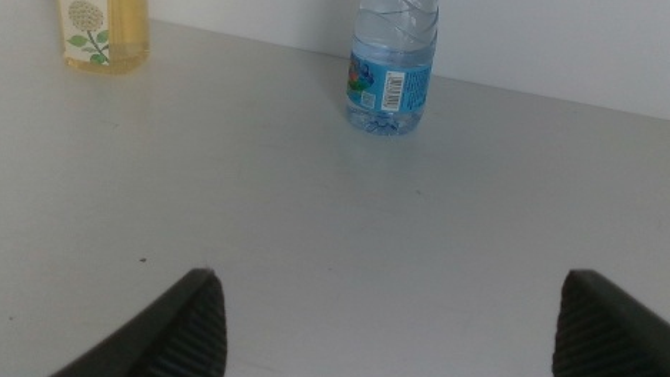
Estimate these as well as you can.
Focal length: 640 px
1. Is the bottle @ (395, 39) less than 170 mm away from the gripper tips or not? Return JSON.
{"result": false}
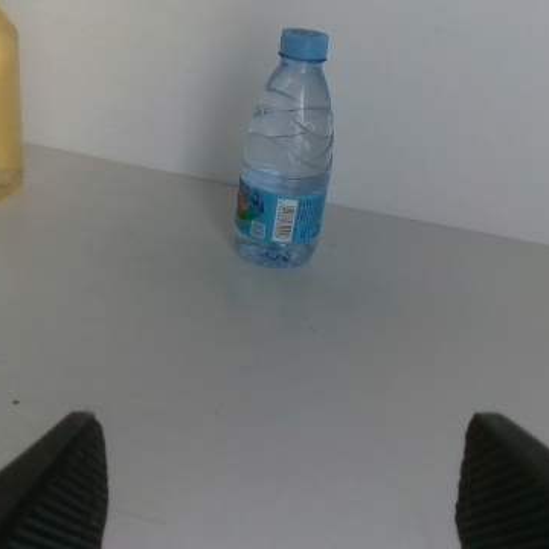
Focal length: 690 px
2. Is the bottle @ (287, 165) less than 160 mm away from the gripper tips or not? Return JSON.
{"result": false}
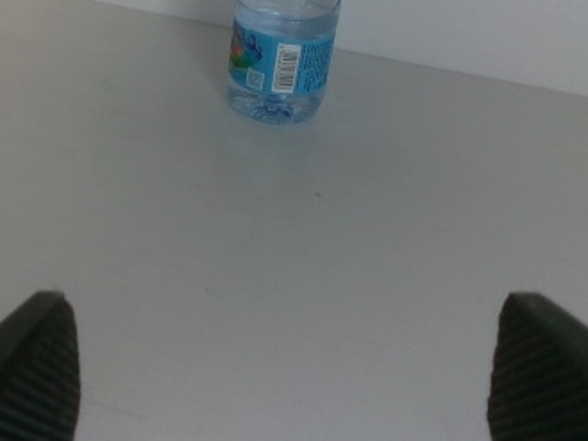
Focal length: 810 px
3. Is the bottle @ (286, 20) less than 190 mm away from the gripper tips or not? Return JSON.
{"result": false}
